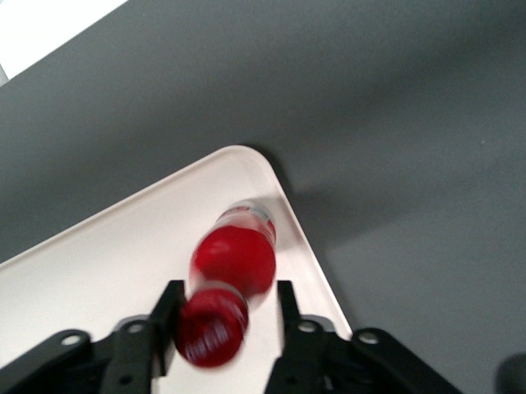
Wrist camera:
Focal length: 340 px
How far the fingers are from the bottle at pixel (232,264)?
15 mm

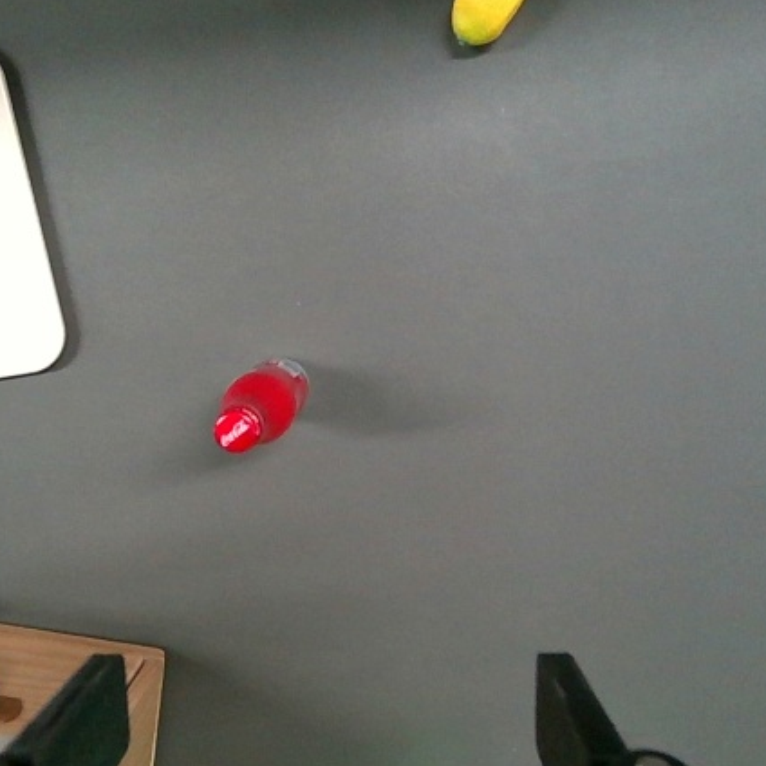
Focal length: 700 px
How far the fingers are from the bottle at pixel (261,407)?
318 mm

